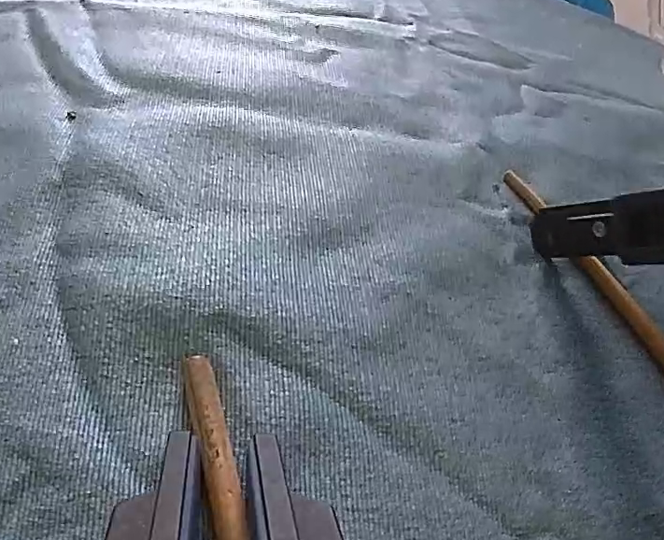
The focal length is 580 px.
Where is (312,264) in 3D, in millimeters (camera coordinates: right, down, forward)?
(-6, -2, 173)

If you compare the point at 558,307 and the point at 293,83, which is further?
the point at 293,83

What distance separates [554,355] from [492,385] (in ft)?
0.100

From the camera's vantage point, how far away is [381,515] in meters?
0.125

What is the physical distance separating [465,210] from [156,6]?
195mm

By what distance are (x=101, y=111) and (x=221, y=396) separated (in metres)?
0.128

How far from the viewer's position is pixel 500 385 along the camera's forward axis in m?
0.161

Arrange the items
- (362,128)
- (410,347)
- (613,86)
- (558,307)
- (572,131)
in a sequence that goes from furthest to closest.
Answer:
1. (613,86)
2. (572,131)
3. (362,128)
4. (558,307)
5. (410,347)

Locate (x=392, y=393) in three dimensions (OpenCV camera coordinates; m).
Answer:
(0.017, 0.032, 0.150)

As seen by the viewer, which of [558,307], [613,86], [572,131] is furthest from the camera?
[613,86]

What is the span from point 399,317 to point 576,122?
8.12 inches

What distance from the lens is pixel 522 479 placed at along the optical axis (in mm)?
142

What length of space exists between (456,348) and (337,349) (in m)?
0.038

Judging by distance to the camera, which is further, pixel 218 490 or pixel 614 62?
pixel 614 62

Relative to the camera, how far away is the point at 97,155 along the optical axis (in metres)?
0.183

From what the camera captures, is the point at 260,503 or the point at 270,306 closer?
the point at 260,503

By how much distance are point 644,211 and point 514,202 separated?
0.083m

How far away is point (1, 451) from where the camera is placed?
0.357 feet

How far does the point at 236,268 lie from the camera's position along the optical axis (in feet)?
0.537

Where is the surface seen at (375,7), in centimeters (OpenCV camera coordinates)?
(3.4, -16.7, 34.0)

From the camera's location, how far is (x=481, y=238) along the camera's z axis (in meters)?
0.204

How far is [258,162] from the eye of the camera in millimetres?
200

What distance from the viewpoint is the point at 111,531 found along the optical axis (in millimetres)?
82
